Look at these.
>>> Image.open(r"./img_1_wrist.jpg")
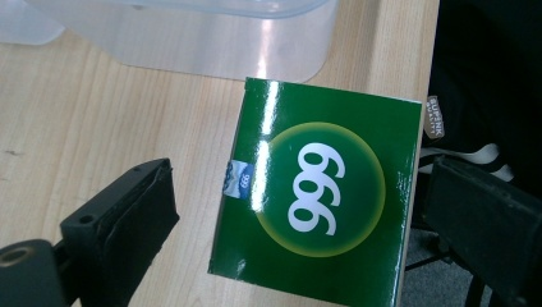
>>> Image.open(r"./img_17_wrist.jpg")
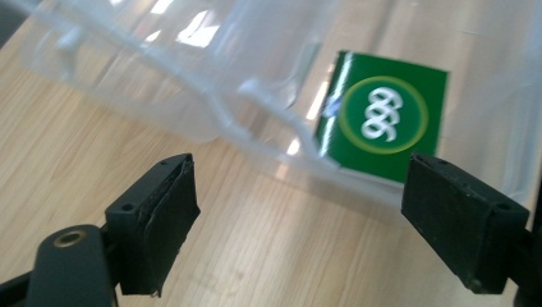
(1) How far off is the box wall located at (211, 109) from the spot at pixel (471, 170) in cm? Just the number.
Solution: 24.8
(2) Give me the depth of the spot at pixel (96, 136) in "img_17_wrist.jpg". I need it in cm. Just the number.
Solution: 29.9
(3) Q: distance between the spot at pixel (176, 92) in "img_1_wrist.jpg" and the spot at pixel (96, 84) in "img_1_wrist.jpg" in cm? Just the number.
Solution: 6.8
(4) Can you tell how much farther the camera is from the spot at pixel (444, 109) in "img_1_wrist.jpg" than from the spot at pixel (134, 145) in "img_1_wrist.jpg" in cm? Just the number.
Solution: 4.6
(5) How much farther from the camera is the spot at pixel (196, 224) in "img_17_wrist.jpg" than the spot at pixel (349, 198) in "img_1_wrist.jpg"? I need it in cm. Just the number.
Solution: 14.3
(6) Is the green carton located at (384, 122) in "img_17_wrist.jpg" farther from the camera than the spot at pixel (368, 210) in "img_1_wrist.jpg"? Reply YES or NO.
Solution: YES
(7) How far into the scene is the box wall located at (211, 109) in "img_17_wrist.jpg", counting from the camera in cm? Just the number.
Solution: 28.9
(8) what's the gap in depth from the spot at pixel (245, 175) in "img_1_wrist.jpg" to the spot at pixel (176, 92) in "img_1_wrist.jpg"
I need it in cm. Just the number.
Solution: 9.3
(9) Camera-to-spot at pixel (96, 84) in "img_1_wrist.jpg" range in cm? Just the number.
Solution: 21.9
